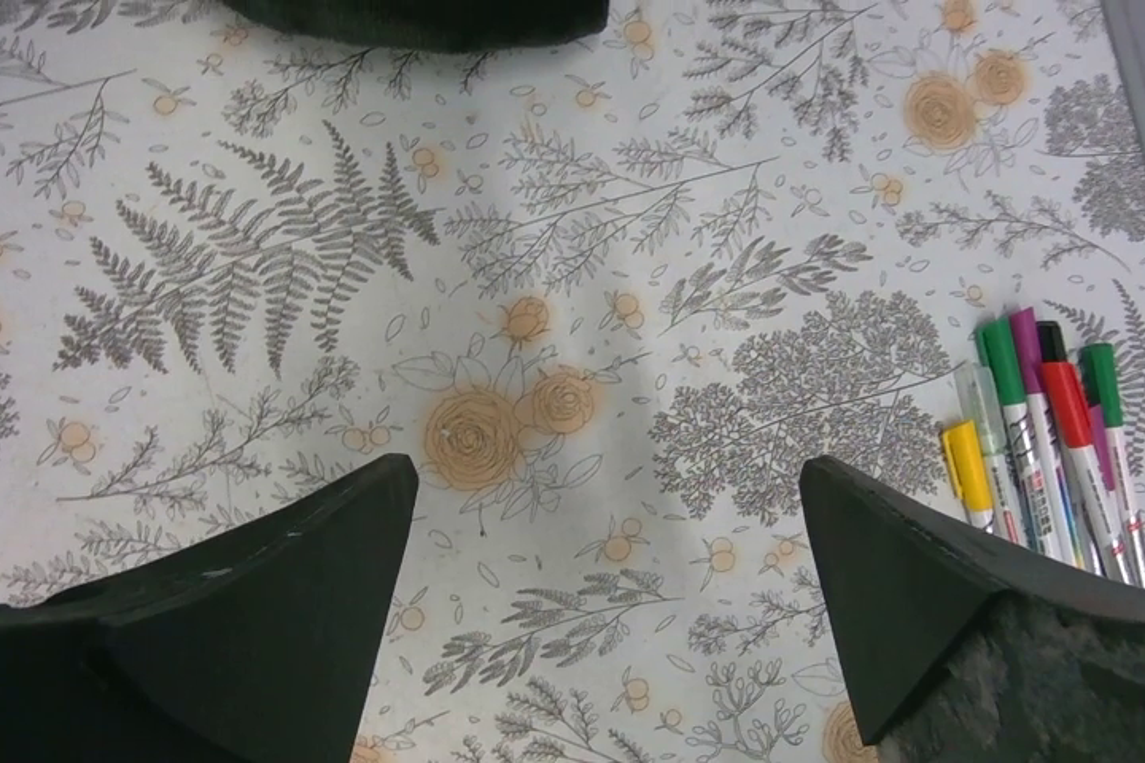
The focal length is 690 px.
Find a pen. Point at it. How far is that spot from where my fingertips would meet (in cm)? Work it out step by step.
Where the fingertips would meet: at (607, 474), depth: about 14.9 cm
Pen: at (1098, 353), depth: about 33.3 cm
Ahead = object depth - fingertip depth = 33.3 - 14.9 = 18.4 cm
Right of the fingertips: about 23.9 cm
Down from the fingertips: about -3.6 cm
Straight-line distance = sqrt(ahead^2 + right^2 + down^2) = sqrt(18.4^2 + 23.9^2 + (-3.6)^2) = 30.4 cm
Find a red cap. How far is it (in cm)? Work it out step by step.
Location: (1061, 372)
Edges: (1056, 362), (1080, 447)
Apparent size = sqrt((1080 - 1056)^2 + (447 - 362)^2) = 88 px
Actual size: about 4.1 cm
Depth = focal length * actual size / apparent size = 690 * 4.1 / 88 = 32.1 cm
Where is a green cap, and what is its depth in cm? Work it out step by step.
Location: (994, 334)
Edges: (992, 323), (1015, 402)
Apparent size = sqrt((1015 - 992)^2 + (402 - 323)^2) = 82 px
Actual size: about 3.9 cm
Depth = focal length * actual size / apparent size = 690 * 3.9 / 82 = 32.8 cm
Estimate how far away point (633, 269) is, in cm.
30.9
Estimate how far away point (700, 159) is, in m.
0.32
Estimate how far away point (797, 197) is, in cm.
32.6
